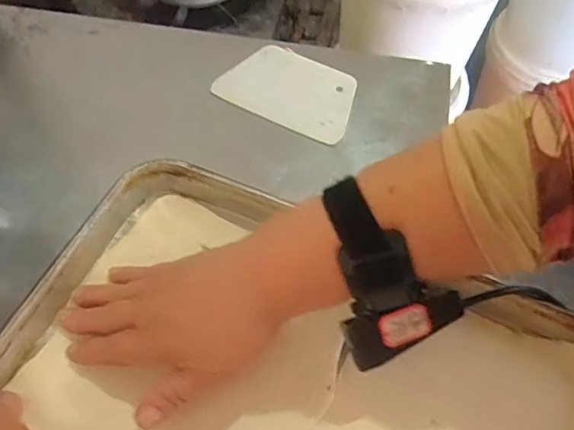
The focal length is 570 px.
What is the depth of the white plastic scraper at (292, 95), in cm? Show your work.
Edges: (215, 79), (344, 134)
Actual size ≈ 15.2 cm
Size in the image = √((344 − 215)² + (134 − 79)²) = 140 px
Depth = focal length × actual size ÷ size in the image = 570 × 15.2 ÷ 140 = 61.9 cm
